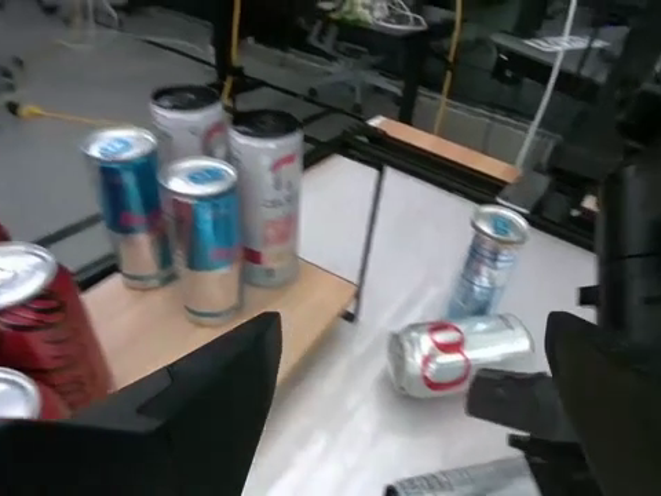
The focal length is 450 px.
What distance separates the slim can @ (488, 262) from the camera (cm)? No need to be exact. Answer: Around 40 centimetres.
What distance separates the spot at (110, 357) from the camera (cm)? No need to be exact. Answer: Around 36 centimetres.
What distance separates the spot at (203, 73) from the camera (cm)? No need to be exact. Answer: Around 325 centimetres.
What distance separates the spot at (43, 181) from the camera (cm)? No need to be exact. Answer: Around 207 centimetres.
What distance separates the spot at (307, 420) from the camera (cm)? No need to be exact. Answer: Around 38 centimetres.
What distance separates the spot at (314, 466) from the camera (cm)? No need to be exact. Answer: Around 35 centimetres.
